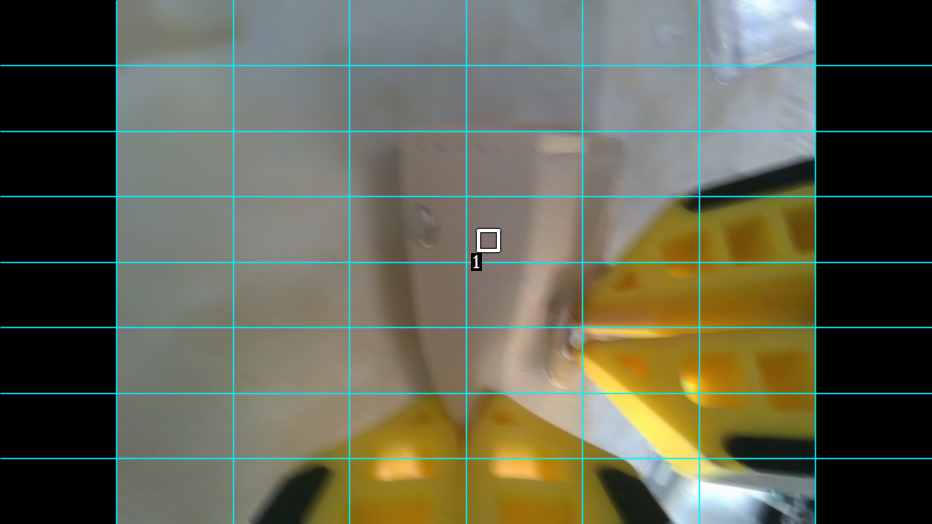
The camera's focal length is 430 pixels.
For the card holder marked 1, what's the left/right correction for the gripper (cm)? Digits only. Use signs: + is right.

+0.4

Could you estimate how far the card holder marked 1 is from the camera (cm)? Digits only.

7.6

